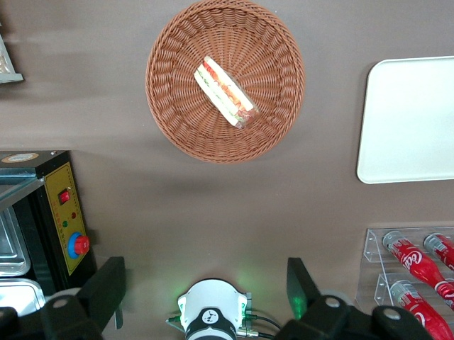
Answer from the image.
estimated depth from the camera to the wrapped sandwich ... 0.47 m
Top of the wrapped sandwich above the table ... 0.13 m
